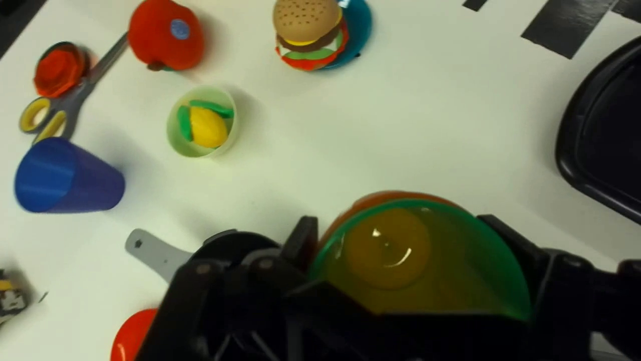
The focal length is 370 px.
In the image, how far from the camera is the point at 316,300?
0.093m

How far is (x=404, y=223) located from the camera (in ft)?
0.503

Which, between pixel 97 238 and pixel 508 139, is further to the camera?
pixel 97 238

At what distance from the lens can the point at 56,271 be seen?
44.1 cm

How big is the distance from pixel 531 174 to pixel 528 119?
52 mm

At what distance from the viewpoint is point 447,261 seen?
151 millimetres

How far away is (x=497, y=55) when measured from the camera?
0.355m

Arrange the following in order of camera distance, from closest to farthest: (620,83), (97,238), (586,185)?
(586,185), (620,83), (97,238)

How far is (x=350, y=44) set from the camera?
38.9cm

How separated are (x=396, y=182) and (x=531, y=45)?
0.182 meters

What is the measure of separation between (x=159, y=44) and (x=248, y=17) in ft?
0.376

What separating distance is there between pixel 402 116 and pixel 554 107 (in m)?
0.134

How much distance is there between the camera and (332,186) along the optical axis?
14.54 inches

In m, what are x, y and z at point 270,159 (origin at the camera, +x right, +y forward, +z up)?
(-0.056, 0.396, 0.024)

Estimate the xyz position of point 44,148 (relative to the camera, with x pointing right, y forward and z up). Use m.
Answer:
(-0.299, 0.396, 0.036)

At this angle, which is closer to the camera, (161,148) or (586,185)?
(586,185)

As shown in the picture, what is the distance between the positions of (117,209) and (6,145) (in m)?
0.229

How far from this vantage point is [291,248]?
123 millimetres

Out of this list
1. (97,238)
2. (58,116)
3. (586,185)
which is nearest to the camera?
(586,185)

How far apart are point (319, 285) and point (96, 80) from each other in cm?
51.8

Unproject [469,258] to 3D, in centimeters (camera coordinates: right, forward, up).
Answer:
(5.8, 14.5, -3.0)

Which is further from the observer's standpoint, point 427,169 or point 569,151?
point 427,169

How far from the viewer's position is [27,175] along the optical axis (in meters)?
0.396
